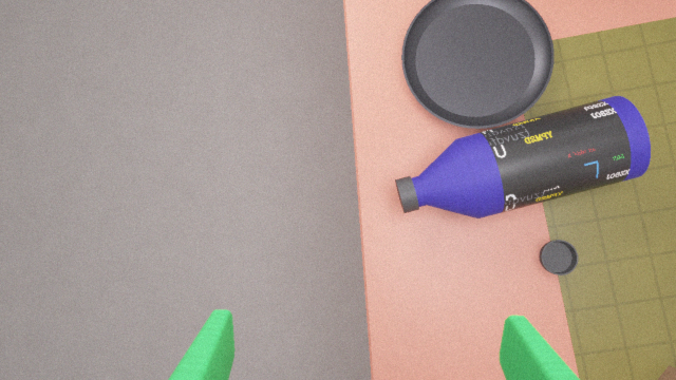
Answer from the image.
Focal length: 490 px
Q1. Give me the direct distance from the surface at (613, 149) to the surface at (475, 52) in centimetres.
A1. 15.3

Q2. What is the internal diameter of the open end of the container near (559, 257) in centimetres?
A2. 2.8

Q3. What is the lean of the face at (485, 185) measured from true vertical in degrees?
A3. 71

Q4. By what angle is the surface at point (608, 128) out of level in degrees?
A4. 11

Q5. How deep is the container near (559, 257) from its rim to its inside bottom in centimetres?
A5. 1.0

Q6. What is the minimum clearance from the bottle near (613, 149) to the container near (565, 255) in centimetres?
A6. 3.8

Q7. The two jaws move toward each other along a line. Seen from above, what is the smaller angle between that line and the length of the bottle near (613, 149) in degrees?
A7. 16

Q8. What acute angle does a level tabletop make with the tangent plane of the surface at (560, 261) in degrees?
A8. 0

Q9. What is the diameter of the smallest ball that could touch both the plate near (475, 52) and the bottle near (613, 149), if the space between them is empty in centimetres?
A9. 1.1

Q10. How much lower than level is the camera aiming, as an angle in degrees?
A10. 81

